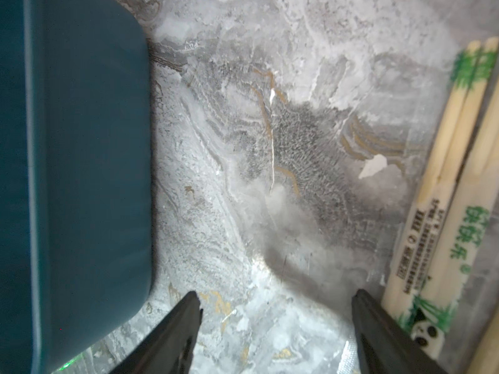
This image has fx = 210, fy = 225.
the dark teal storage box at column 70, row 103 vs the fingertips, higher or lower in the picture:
higher
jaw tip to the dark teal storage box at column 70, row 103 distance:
5in
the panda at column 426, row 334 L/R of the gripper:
right
